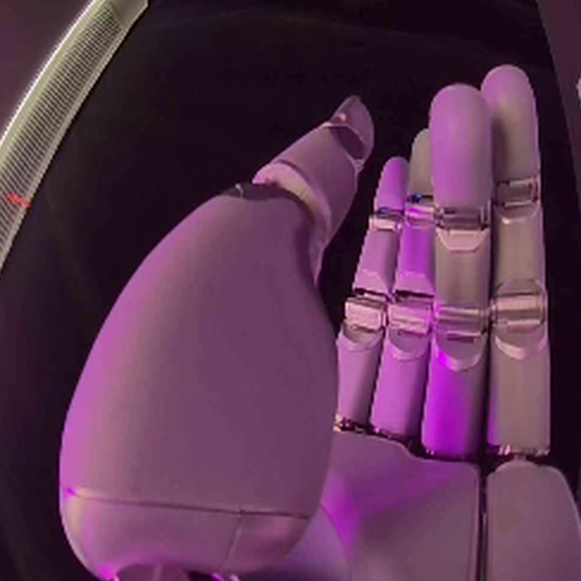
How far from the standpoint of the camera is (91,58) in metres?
1.519

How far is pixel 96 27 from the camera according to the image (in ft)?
5.019

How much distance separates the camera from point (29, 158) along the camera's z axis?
1.269 m

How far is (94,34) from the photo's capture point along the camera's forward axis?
1520 millimetres
